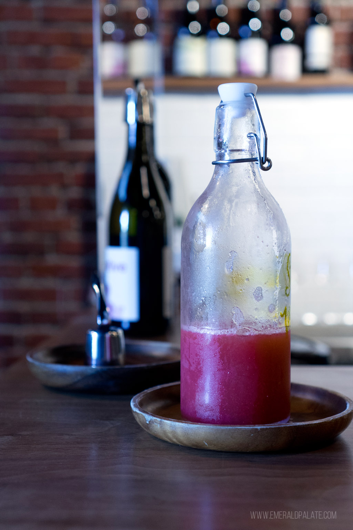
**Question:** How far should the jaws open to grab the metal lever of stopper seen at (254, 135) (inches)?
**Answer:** ~1.6 inches

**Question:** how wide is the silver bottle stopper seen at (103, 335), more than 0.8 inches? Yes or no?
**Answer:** Yes

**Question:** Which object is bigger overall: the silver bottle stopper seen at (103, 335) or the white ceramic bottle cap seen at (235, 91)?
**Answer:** The silver bottle stopper

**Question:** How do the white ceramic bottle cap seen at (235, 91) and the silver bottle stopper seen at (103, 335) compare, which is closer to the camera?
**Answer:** The white ceramic bottle cap

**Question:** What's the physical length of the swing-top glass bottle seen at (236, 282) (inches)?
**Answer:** ~10.1 inches

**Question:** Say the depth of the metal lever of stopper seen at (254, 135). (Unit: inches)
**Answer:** ~24.3 inches

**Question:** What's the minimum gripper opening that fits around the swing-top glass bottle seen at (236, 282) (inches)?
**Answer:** ~3.2 inches

